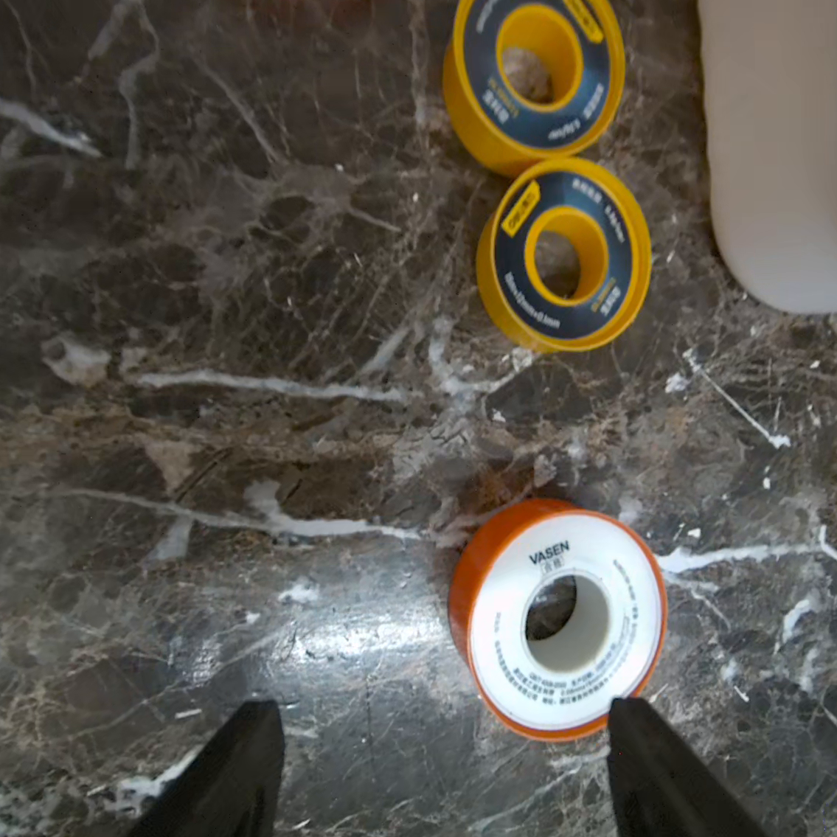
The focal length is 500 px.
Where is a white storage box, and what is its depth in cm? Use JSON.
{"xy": [813, 247], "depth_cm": 14.8}
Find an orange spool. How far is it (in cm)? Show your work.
Position in the image: (552, 680)
Edges: (478, 688), (638, 537)
Apparent size = sqrt((638 - 478)^2 + (688 - 537)^2) = 220 px
Actual size ≈ 6.9 cm
Depth = focal length * actual size / apparent size = 500 * 6.9 / 220 = 15.7 cm
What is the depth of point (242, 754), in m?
0.08
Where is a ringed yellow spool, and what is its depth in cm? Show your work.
Position in the image: (567, 198)
Edges: (477, 255), (650, 255)
Apparent size = 650 - 477 = 173 px
Actual size ≈ 5.9 cm
Depth = focal length * actual size / apparent size = 500 * 5.9 / 173 = 17.1 cm
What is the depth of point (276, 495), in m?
0.16
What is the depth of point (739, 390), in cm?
20.0
